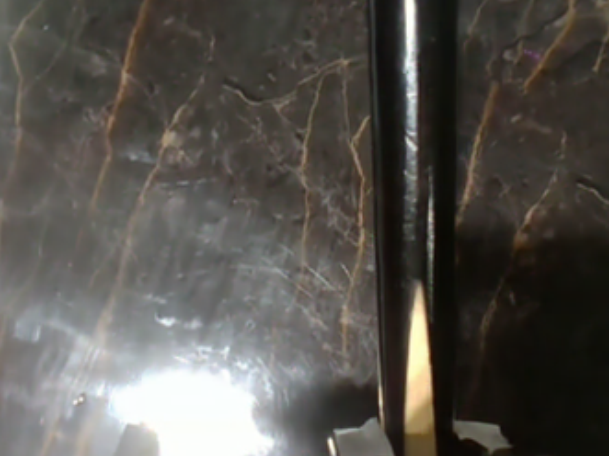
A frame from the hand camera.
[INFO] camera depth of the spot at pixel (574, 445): 32.2 cm.
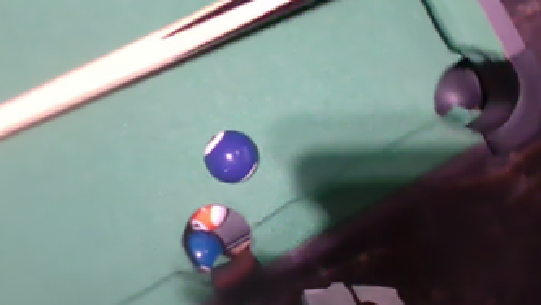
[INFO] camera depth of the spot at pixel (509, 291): 44.3 cm.
